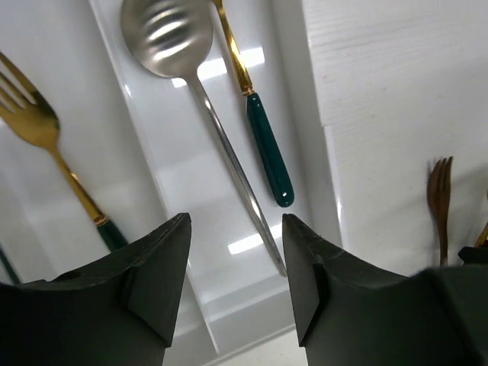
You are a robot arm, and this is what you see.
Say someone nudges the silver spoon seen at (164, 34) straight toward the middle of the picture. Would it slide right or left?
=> right
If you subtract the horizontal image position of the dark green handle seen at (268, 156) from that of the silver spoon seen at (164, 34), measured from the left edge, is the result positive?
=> no
